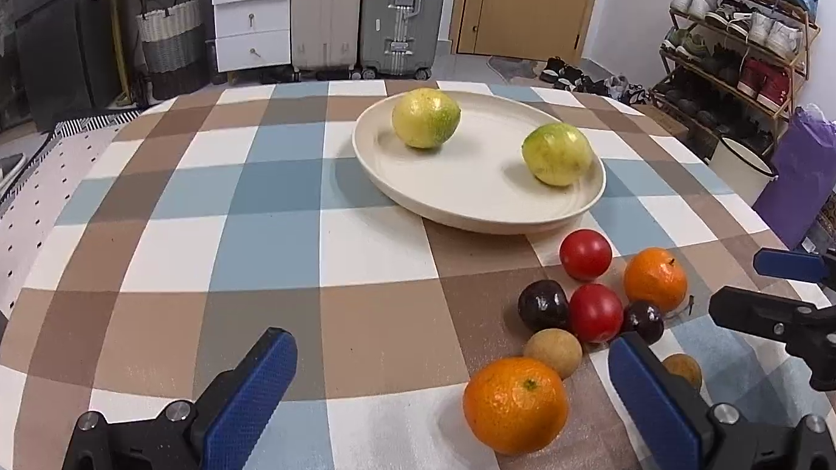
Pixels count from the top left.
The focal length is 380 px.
I want to know how far the white plate is from the camera. I need it in centimetres. Tell me briefly.
Answer:
It's about 27.8 centimeters away.
Camera distance of the orange seen at <514, 403> in centimetres? Tell me briefly.
Answer:
About 12.3 centimeters.
To grasp the green-yellow fruit seen at <426, 118>, what opening width is needed in centimetres? Tell me briefly.
Answer:
About 5.1 centimeters, judging by the image.
